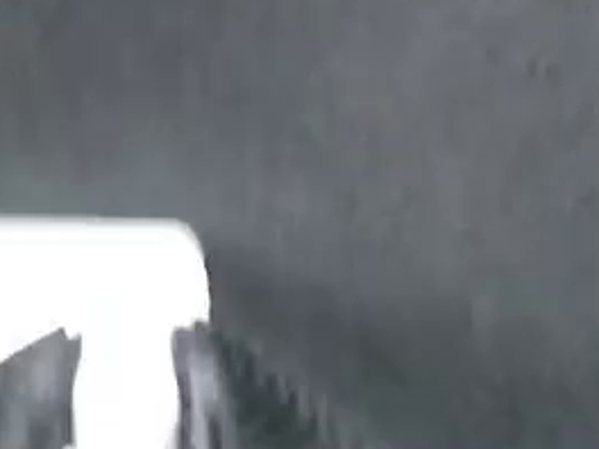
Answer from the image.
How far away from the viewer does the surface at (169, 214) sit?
135 mm.
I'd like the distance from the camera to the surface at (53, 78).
131 mm.
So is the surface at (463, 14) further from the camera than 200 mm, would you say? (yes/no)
No.
